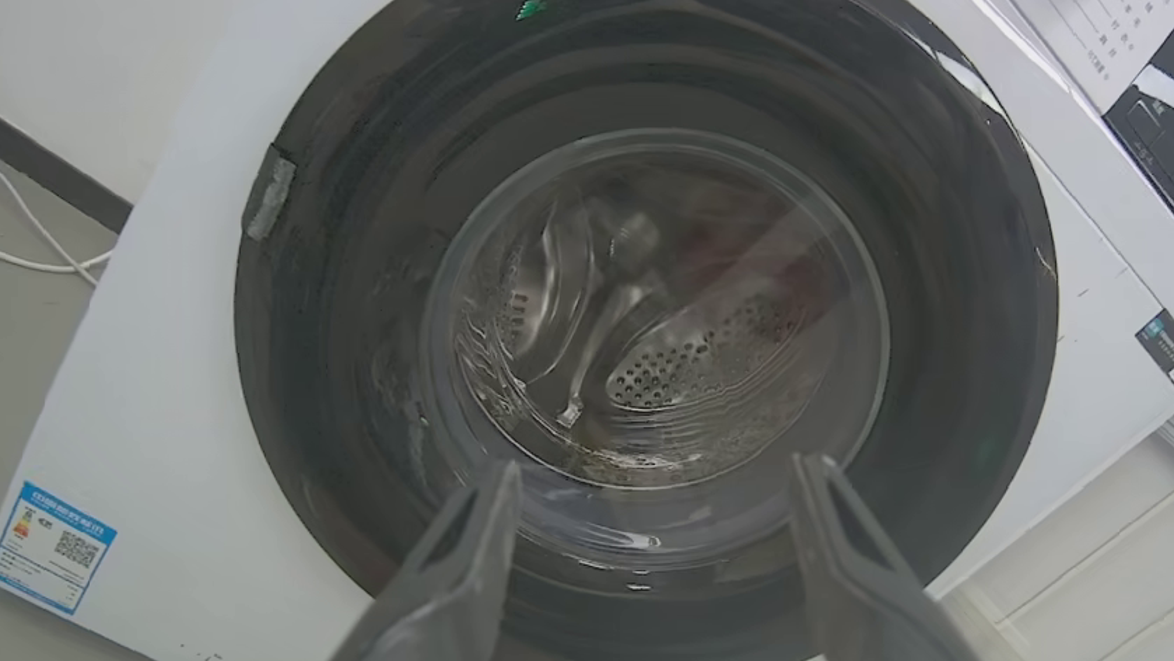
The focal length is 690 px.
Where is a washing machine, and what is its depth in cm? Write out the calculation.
Position in the image: (637, 220)
Edge pixels: (189, 93), (1074, 490)
Size in the image = √((1074 - 189)² + (490 - 93)²) = 970 px
Actual size ≈ 62.3 cm
Distance = focal length · actual size / size in the image = 690 · 62.3 / 970 = 44.3 cm
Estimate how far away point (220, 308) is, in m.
0.421
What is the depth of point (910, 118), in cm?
35.8
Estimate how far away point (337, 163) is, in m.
0.357
